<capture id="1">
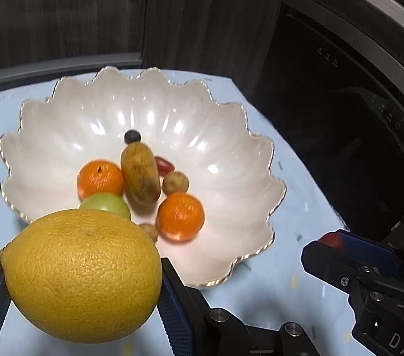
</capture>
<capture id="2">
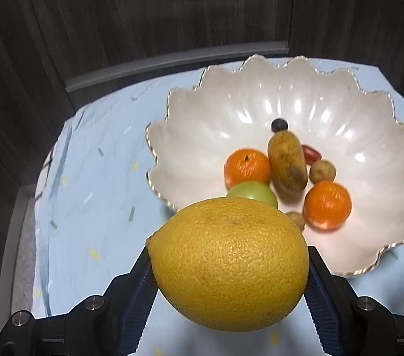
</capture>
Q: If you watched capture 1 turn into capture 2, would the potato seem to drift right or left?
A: Right
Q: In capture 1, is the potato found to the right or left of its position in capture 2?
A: Left
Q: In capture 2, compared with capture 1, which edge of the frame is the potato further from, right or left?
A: Left
